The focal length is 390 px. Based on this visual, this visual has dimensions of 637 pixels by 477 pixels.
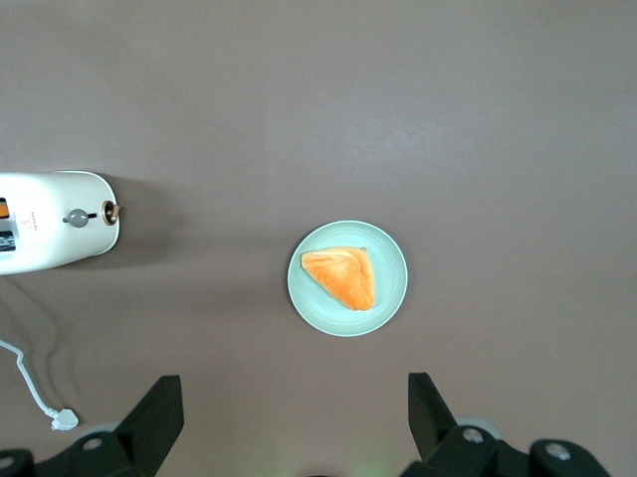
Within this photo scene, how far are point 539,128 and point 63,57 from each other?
775 millimetres

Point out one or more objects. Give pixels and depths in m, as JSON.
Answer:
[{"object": "toaster", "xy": [50, 224], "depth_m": 0.478}, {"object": "grey knob", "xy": [76, 218], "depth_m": 0.490}]

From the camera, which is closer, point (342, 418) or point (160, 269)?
point (160, 269)

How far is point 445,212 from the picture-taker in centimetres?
64.9

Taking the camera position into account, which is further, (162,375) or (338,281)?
(162,375)

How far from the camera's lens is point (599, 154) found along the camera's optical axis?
2.103 feet

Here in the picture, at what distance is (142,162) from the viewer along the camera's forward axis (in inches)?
24.52

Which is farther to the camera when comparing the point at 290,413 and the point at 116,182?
the point at 290,413

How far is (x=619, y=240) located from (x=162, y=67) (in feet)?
2.701

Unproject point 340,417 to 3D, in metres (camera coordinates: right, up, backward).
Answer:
(0.033, -0.328, -0.701)

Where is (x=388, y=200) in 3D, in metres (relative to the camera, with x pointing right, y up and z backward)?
(0.110, 0.066, -0.643)

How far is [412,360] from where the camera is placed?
687 millimetres

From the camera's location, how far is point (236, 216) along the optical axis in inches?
25.20

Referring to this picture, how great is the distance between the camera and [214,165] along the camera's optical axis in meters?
0.627

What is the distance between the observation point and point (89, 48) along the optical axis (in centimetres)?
59.4

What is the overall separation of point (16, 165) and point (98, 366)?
0.364 meters

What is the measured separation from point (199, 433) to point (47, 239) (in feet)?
1.428

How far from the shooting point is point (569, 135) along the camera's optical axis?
0.635m
